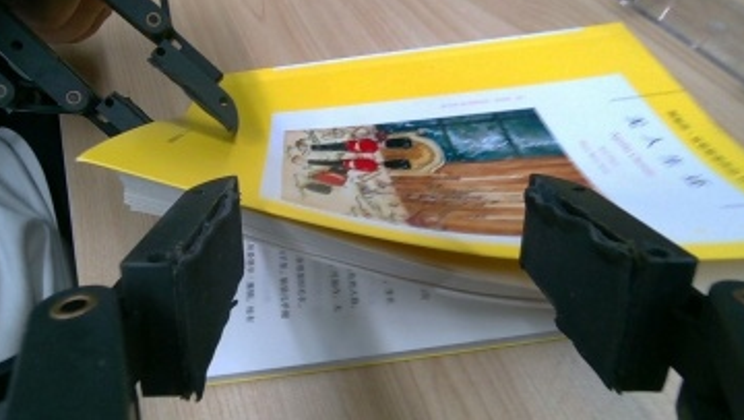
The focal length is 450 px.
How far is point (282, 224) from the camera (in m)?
0.161
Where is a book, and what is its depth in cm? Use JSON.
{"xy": [389, 145], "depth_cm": 19.7}
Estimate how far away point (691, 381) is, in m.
0.065
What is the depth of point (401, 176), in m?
0.182
